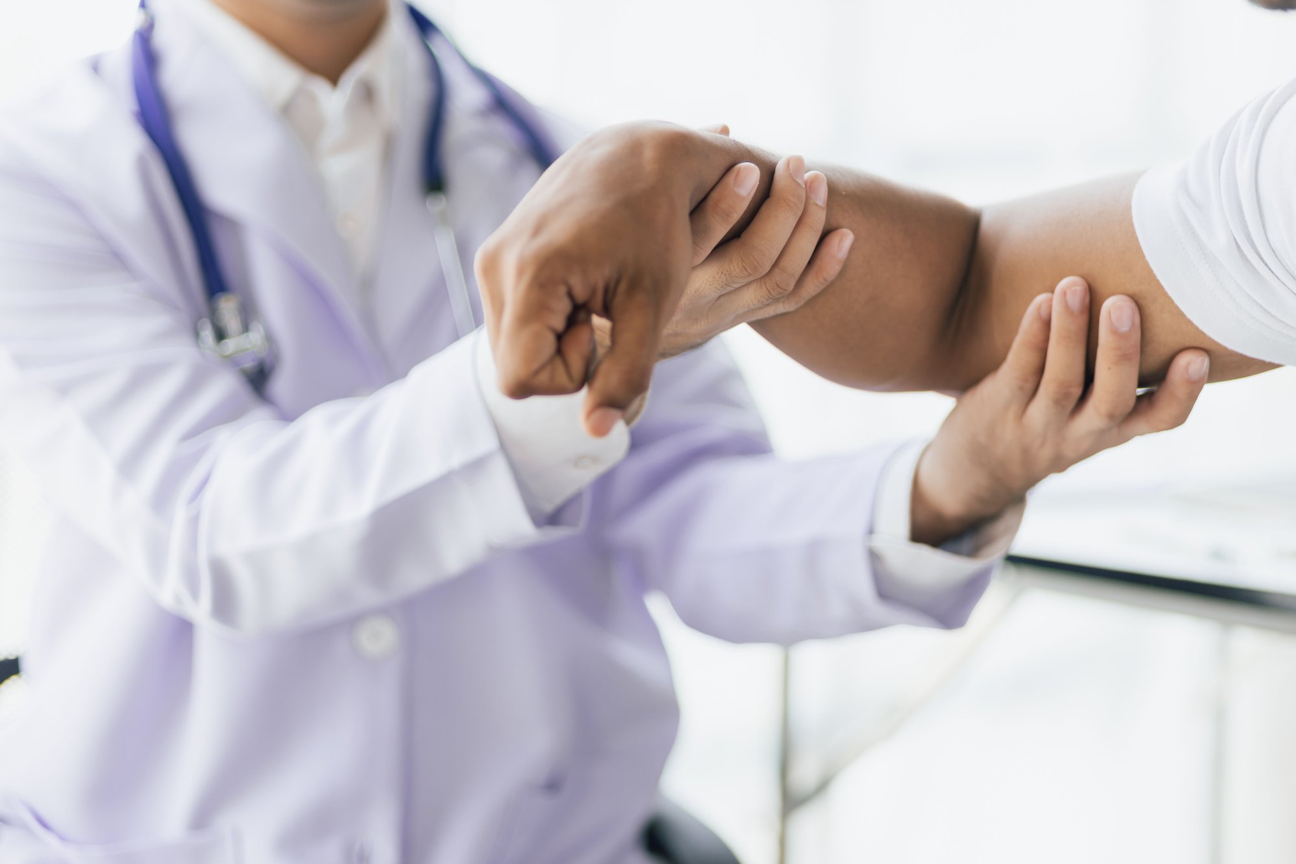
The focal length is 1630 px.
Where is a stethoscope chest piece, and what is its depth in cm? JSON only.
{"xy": [234, 338], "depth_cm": 103.4}
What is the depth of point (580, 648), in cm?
109.8
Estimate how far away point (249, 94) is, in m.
1.088
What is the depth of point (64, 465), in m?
0.979
